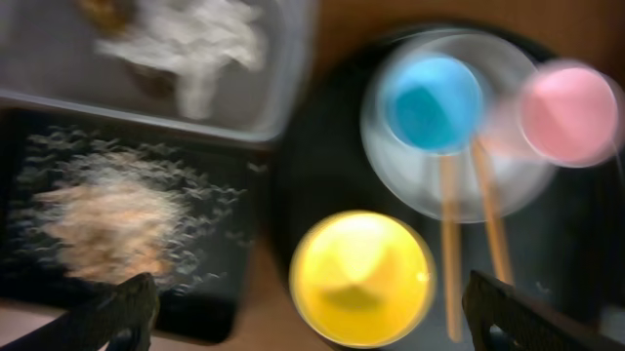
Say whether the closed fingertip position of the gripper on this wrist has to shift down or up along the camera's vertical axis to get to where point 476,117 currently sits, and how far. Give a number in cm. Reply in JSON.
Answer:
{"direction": "up", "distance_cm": 7.8}

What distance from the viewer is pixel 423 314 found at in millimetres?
324

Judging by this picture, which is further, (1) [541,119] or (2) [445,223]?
(2) [445,223]

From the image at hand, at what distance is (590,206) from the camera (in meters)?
0.32

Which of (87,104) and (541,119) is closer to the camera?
(541,119)

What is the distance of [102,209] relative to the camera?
1.075 ft

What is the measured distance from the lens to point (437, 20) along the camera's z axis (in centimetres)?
32.5

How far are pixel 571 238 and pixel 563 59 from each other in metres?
0.18

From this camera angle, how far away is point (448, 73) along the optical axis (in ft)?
0.79

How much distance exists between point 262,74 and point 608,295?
41.4cm

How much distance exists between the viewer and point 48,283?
0.33 m

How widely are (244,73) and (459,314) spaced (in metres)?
0.33

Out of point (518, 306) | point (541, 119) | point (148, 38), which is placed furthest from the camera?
point (148, 38)

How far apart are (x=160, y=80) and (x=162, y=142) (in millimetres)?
63

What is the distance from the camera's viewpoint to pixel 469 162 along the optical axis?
1.055ft

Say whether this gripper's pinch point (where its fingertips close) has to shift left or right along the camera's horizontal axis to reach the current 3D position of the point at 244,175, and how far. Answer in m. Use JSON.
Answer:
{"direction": "left", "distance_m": 0.070}

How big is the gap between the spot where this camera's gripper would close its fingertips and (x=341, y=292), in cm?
24.4

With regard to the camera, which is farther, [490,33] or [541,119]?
[490,33]

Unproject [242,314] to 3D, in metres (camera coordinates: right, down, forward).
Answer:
(-0.074, 0.144, 0.331)

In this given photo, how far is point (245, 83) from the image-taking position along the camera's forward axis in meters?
0.33

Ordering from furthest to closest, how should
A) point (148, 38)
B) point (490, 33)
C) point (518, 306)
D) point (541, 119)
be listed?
1. point (490, 33)
2. point (148, 38)
3. point (541, 119)
4. point (518, 306)

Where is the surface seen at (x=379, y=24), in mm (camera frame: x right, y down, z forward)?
(68, -158, 328)

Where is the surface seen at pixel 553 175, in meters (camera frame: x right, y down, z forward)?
(0.245, -0.002, 0.321)

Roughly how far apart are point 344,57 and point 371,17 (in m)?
0.05

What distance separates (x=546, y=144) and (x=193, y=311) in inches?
13.99

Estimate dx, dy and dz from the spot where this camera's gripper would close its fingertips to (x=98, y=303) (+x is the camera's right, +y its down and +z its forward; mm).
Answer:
(-49, -4, -23)

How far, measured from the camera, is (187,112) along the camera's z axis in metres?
0.33
